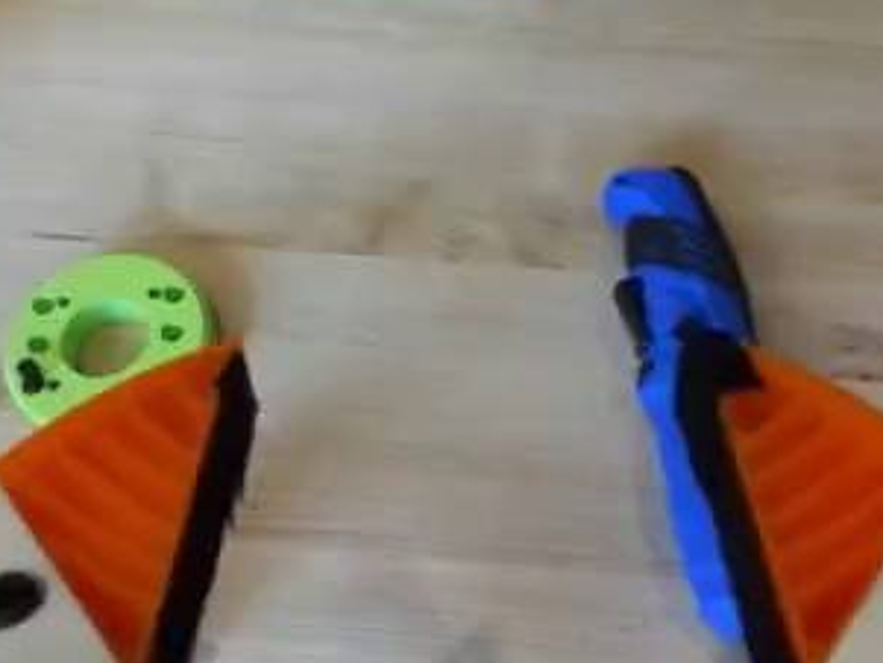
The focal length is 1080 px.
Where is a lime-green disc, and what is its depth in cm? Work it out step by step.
Pixel: (115, 291)
Edges: (5, 370), (187, 282)
Span in the image = √((187 - 5)² + (370 - 282)²) = 202 px
Physical span ≈ 8.4 cm
Depth = focal length × physical span / span in the image = 1080 × 8.4 / 202 = 44.9 cm
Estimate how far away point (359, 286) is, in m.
0.49
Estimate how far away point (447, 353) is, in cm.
47.4
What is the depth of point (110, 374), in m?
0.47
